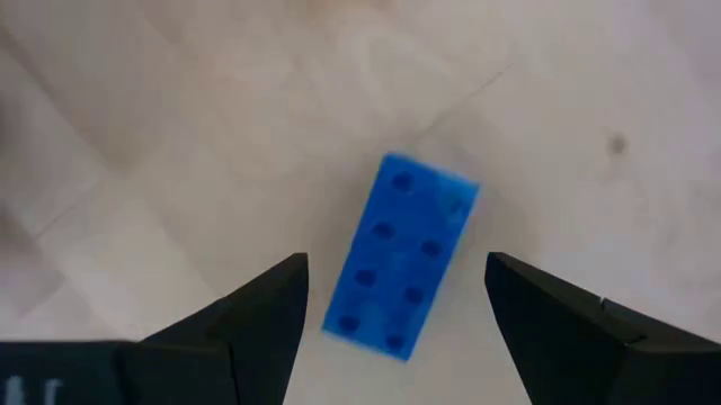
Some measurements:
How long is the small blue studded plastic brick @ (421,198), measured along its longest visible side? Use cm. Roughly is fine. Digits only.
6
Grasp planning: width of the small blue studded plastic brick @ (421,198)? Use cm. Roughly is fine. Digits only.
3
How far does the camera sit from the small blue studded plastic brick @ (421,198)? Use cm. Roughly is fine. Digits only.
11
